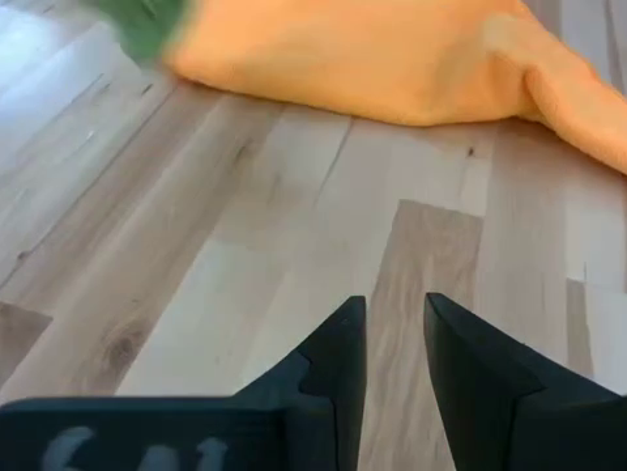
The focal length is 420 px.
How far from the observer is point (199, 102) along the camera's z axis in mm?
281

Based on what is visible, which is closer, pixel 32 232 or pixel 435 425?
pixel 435 425

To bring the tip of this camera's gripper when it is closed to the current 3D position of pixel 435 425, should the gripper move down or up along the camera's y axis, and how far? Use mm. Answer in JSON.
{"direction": "down", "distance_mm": 54}

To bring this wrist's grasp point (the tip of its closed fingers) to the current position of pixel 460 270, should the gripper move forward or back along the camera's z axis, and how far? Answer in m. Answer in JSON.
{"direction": "forward", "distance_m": 0.094}

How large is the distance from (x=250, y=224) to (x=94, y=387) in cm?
9.9

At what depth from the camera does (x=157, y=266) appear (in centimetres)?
21.2

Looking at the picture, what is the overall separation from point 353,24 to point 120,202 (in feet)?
0.648

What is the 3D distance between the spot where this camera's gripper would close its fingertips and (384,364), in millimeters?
76

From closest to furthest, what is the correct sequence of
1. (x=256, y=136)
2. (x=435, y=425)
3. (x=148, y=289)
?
1. (x=435, y=425)
2. (x=148, y=289)
3. (x=256, y=136)

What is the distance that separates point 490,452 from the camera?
2.51 inches

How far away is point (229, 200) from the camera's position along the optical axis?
0.235 metres

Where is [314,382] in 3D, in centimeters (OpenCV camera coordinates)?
(0.0, 2.1, 6.2)

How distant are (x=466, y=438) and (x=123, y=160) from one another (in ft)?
0.782

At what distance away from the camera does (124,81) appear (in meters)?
0.292

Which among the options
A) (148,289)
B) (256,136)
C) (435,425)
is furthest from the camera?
(256,136)

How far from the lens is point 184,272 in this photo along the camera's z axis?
20.9 centimetres

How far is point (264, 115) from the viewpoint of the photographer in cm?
27.2

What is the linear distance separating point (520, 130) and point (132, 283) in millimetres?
238

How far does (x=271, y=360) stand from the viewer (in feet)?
0.587

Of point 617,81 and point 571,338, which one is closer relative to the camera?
point 571,338

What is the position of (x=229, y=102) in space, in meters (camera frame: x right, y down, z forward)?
(-0.054, -0.086, 0.280)

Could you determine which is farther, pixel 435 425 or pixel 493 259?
pixel 493 259

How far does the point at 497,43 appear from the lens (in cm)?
23.9

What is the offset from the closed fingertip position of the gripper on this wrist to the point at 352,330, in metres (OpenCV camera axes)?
(-0.013, -0.002, -0.025)

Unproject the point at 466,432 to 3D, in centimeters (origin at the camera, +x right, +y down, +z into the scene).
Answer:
(2.8, 3.5, 7.3)

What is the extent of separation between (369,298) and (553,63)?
176mm
